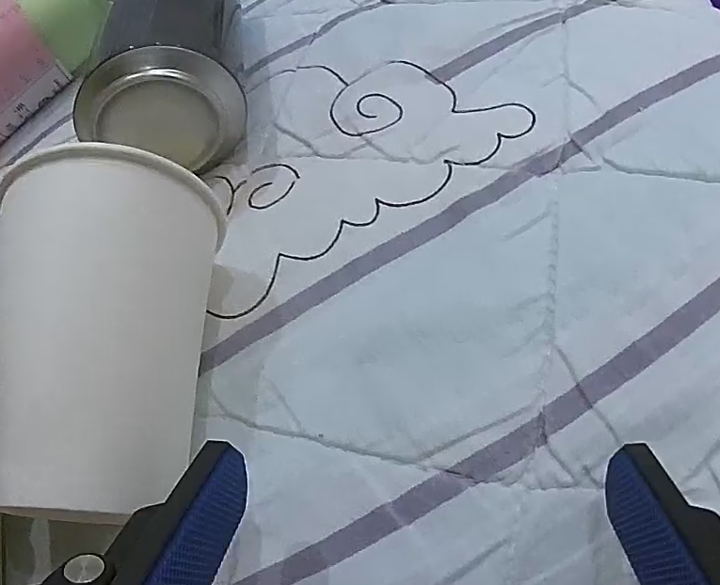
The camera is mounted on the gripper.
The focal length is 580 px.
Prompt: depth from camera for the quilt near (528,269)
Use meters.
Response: 0.152 m.

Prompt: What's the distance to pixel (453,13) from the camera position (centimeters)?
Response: 22.1 cm.

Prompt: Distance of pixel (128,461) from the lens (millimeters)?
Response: 116 mm.

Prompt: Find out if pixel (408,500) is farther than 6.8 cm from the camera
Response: Yes.

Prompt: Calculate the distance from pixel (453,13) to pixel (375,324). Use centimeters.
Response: 14.4 cm.

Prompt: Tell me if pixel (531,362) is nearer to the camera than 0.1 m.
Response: No.

